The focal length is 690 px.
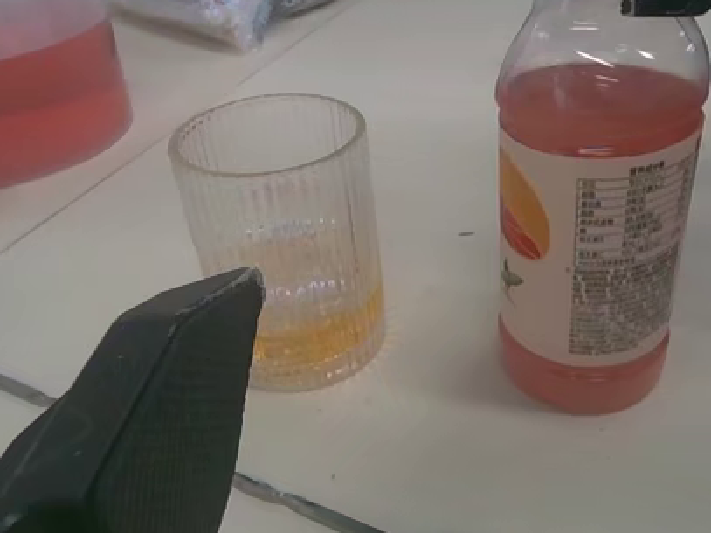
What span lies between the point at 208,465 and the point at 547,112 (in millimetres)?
145

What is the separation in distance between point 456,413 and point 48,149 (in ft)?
1.032

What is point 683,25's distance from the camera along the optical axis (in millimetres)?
183

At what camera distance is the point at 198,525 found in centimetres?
7.8

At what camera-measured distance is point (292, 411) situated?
26.1 centimetres

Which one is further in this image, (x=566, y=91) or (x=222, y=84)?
(x=222, y=84)

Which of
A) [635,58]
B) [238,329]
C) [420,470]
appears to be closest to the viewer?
[238,329]

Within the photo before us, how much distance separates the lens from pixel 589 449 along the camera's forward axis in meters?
0.224

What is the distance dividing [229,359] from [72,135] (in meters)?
0.399

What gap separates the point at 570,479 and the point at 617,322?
0.052 meters

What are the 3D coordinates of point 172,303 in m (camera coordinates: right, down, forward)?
(-0.021, 0.004, 0.084)

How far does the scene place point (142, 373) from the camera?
0.070 metres

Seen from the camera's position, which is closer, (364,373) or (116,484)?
(116,484)

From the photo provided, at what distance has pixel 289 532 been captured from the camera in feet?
0.721

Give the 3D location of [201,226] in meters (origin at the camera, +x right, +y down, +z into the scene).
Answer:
(-0.051, -0.014, 0.239)

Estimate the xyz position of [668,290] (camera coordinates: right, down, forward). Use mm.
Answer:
(106, 9, 224)

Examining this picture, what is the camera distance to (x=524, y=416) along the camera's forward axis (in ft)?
0.792

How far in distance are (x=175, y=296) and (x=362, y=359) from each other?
19.1 cm

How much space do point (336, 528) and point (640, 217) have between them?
0.132 m

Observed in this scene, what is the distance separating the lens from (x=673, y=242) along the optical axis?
21.1 centimetres

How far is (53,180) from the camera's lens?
0.436m

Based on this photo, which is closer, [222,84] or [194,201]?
[194,201]

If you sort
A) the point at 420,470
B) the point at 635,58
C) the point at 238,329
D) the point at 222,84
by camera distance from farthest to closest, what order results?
the point at 222,84 → the point at 420,470 → the point at 635,58 → the point at 238,329
